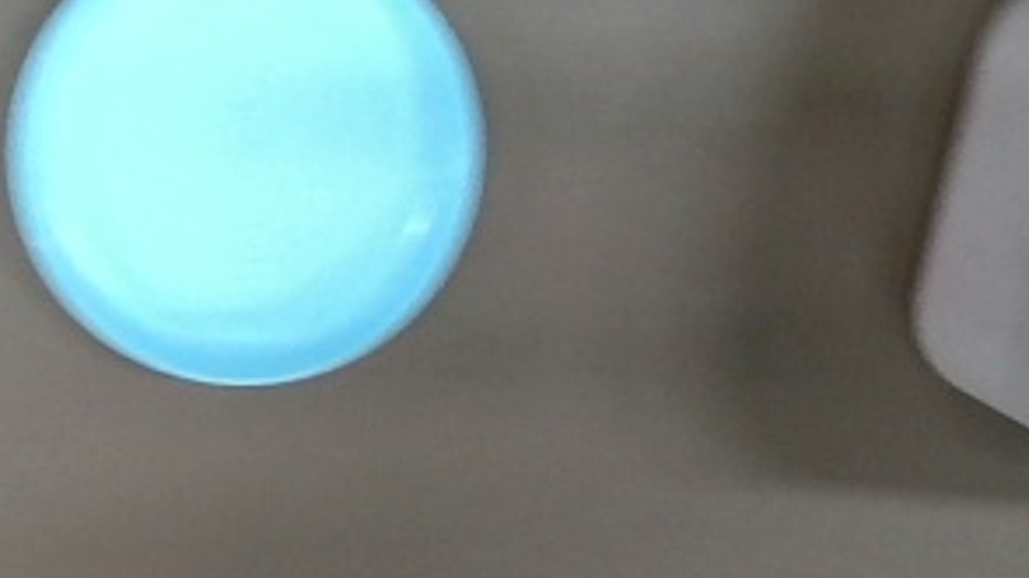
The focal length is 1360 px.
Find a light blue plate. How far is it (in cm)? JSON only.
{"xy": [243, 127], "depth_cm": 55.2}
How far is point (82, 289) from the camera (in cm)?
55.2
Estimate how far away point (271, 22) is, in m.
0.541
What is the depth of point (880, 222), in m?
0.625
